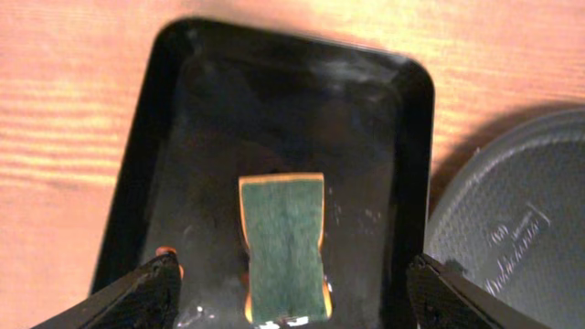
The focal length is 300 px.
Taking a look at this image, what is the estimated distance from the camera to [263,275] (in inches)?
7.14

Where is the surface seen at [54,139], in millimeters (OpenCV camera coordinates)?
(-175, -19, 213)

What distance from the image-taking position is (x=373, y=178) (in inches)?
8.89

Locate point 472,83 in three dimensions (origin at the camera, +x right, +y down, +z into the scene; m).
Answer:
(0.151, -0.070, 0.251)

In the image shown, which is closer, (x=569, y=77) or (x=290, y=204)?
(x=290, y=204)

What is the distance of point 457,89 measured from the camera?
0.816 feet

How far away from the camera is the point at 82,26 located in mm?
232

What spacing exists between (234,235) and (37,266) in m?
0.131

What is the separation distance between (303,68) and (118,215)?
165 mm

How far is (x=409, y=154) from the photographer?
218 millimetres

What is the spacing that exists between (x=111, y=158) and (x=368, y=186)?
0.625ft

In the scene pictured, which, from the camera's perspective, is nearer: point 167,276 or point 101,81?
point 167,276

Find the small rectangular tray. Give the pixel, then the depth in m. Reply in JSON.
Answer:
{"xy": [184, 137], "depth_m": 0.220}

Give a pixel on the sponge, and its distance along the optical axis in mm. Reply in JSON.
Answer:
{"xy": [284, 241], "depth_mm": 185}

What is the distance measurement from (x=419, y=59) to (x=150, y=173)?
9.10 inches

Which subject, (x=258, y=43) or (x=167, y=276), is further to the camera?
(x=258, y=43)

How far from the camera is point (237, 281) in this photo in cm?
20.5

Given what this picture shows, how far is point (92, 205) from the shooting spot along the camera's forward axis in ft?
0.677

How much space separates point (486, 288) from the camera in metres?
0.219
